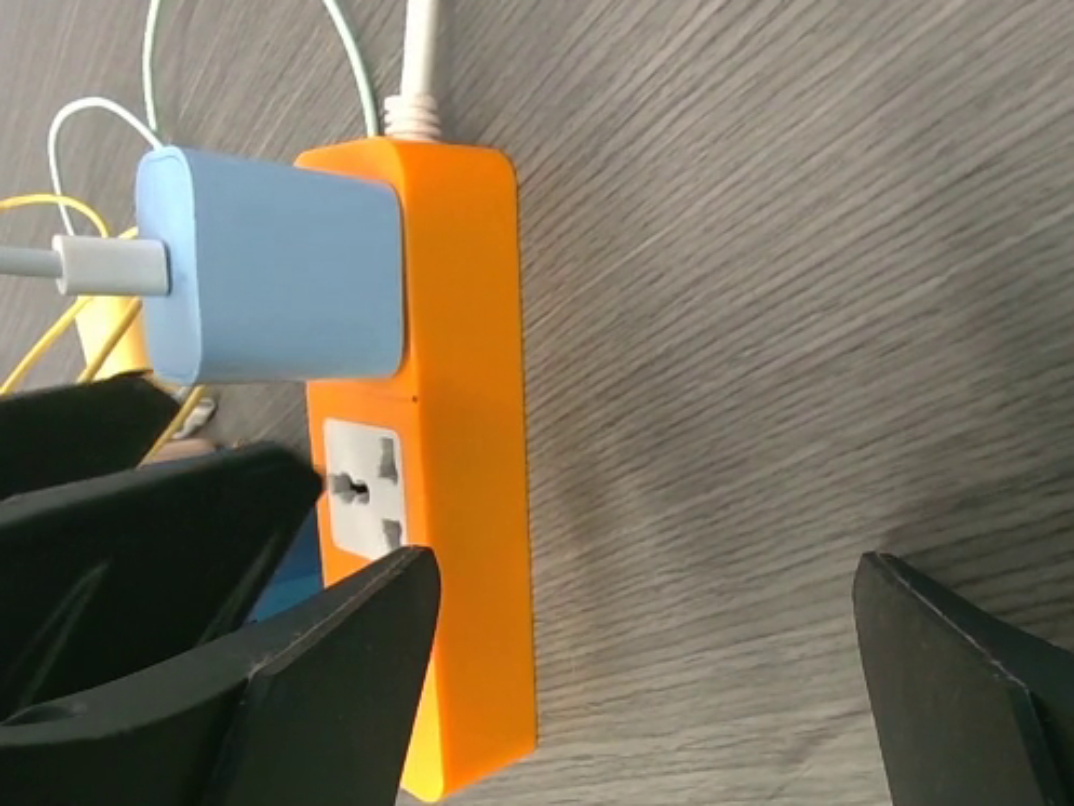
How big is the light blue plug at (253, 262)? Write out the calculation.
Real span ≈ 4.2 cm
Edges: (171, 265), (400, 258)
Apparent span = sqrt((400 - 171)^2 + (265 - 258)^2) = 229 px
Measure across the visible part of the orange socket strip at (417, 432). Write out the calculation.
Real span ≈ 15.2 cm
Edges: (405, 144), (434, 800)
Apparent span = sqrt((434 - 405)^2 + (800 - 144)^2) = 657 px
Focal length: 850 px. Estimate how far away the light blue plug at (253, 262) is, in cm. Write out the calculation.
Depth = focal length * real span / apparent span = 850 * 4.2 / 229 = 15.6 cm
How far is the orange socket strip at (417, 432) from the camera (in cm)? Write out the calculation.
Depth = focal length * real span / apparent span = 850 * 15.2 / 657 = 19.7 cm
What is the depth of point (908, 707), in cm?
12.2
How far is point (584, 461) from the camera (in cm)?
19.7
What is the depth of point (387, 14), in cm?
21.7
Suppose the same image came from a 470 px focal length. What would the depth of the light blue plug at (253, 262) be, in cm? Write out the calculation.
Depth = focal length * real span / apparent span = 470 * 4.2 / 229 = 8.6 cm
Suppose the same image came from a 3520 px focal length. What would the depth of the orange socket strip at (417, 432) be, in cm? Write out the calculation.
Depth = focal length * real span / apparent span = 3520 * 15.2 / 657 = 81.4 cm
